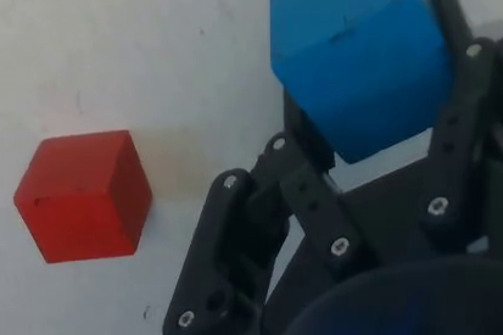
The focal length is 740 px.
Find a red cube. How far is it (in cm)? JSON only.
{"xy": [84, 195], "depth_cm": 36.7}
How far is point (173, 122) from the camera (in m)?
0.399
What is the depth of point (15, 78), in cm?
38.6
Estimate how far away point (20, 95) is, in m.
0.393
